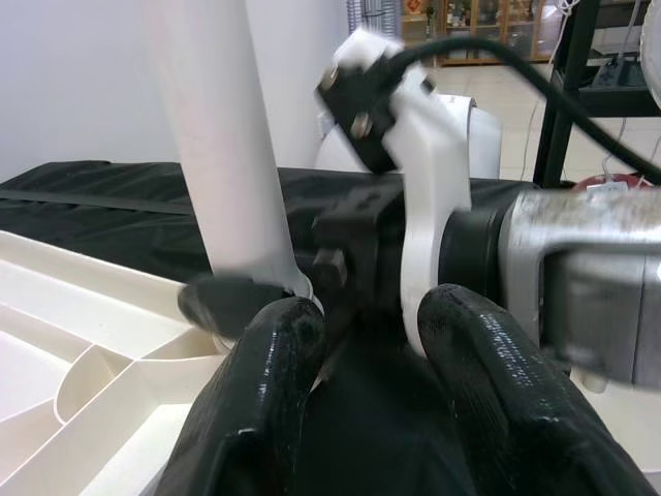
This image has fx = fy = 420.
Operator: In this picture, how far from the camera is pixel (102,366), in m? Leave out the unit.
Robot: 0.202
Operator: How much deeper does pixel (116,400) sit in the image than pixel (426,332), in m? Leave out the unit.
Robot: 0.080
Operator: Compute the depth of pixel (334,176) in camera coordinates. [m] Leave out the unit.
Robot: 0.443
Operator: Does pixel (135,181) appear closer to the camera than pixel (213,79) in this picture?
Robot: No
